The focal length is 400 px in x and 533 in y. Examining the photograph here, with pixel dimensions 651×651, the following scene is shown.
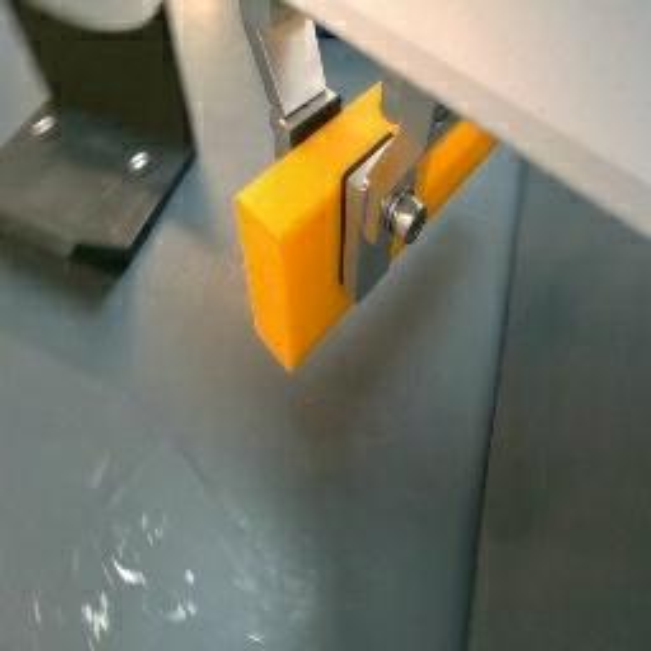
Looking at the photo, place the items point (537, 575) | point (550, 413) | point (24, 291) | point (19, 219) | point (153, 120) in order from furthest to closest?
point (153, 120), point (24, 291), point (19, 219), point (550, 413), point (537, 575)

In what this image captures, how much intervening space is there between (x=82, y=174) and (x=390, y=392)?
21.5 cm

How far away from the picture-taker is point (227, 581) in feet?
0.526

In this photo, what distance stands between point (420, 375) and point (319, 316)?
0.074m

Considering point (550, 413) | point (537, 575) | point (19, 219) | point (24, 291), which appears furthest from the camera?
point (24, 291)

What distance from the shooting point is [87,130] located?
266 millimetres

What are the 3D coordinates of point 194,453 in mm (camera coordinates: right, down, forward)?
(-57, 44, 182)

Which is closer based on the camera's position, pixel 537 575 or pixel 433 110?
pixel 433 110

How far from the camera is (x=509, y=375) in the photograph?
0.187m

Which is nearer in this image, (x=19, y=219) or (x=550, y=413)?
(x=550, y=413)

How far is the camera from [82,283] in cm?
22.3

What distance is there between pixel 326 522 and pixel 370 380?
0.056 meters

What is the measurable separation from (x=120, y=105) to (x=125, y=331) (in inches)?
4.90

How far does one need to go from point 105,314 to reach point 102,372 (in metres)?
0.028

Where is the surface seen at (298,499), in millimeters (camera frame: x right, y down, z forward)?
(-9, 58, 174)

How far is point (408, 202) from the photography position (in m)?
0.121

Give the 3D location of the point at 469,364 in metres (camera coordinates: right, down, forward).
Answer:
(0.078, 0.015, 0.203)

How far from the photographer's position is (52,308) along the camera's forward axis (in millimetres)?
215

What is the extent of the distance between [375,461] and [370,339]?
5.0 centimetres

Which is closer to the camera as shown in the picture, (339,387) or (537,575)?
(537,575)

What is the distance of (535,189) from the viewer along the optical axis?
238 millimetres

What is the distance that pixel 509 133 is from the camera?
0.065 meters

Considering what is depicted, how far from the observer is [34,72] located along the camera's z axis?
309 millimetres
